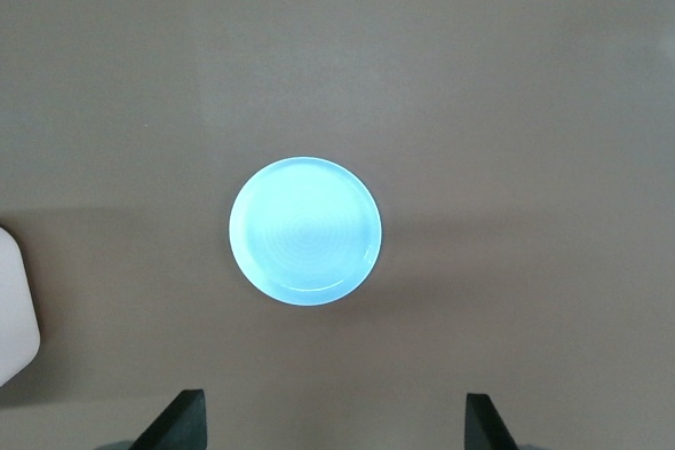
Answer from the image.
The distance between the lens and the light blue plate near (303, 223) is 54.9 centimeters.
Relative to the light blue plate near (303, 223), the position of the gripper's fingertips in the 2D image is lower.
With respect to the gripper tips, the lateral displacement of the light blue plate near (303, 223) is 6.6 centimeters left.
